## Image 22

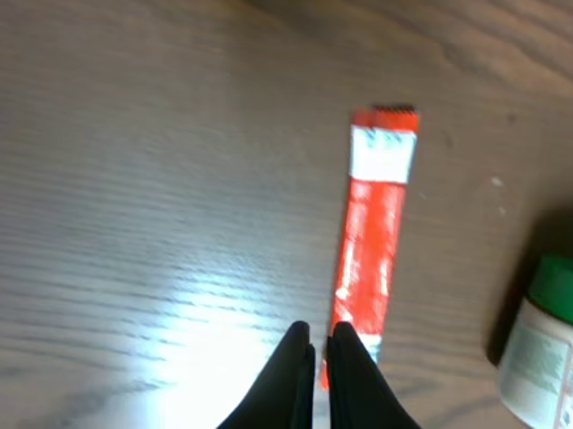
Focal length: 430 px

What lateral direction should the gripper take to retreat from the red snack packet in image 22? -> left
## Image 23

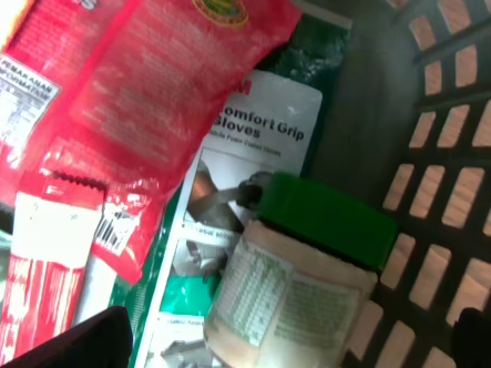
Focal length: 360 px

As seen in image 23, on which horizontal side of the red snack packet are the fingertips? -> right
